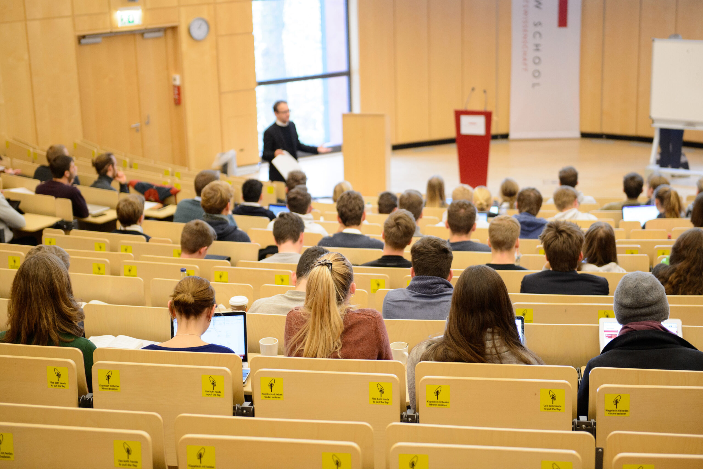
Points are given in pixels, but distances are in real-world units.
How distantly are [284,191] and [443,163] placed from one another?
5.29 m

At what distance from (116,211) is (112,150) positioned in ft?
15.0

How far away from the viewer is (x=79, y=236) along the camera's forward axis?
16.8 feet

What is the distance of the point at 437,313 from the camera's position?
3.39m

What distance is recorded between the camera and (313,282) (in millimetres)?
2754

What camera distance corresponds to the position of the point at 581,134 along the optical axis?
1482cm

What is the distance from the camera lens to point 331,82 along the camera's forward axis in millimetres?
13562

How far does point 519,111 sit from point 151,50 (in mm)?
8123

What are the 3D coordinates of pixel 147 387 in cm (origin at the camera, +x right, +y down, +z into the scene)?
(-80, 60, 258)

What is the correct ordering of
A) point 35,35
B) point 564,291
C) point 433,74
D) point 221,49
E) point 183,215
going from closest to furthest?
point 564,291
point 183,215
point 35,35
point 221,49
point 433,74

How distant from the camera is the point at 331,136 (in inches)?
543

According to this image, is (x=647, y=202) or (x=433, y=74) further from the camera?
(x=433, y=74)

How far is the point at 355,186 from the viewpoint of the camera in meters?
10.1

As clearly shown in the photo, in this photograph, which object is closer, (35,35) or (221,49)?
(35,35)

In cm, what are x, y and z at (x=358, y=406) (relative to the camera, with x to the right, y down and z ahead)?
(3, 66, 250)

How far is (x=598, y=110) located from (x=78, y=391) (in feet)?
45.2

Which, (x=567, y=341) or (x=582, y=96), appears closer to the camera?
(x=567, y=341)

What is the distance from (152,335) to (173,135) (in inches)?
320

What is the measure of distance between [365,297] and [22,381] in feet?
5.70

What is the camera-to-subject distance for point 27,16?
898 centimetres

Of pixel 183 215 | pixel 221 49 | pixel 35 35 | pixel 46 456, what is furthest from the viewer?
pixel 221 49

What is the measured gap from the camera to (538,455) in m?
1.92

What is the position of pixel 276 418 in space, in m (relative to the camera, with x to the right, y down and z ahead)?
(-0.26, 0.64, 2.30)
